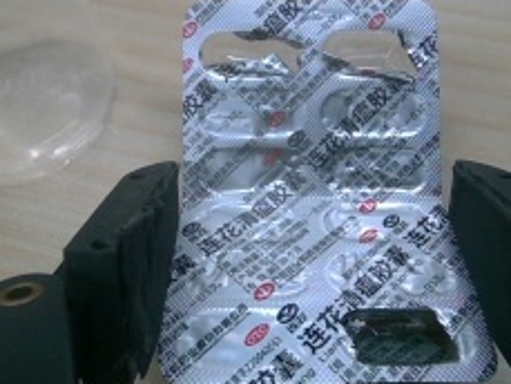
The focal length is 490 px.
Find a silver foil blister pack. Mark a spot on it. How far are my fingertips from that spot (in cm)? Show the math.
Where the fingertips would meet: at (307, 188), depth ≈ 11.2 cm
Silver foil blister pack: at (320, 291), depth ≈ 7.7 cm
Forward = object depth − fingertip depth = 7.7 − 11.2 = -3.5 cm
Right of the fingertips ≈ -0.1 cm
Down from the fingertips ≈ 1.4 cm
Straight-line distance = √(forward² + right² + down²) = √((-3.5)² + (-0.1)² + 1.4²) = 3.8 cm
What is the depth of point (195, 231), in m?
0.084
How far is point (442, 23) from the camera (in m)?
0.145
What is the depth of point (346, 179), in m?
0.086
